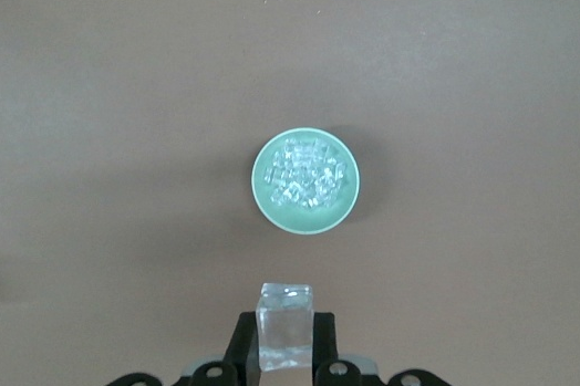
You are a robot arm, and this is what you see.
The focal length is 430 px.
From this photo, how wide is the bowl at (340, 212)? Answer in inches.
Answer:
5.6
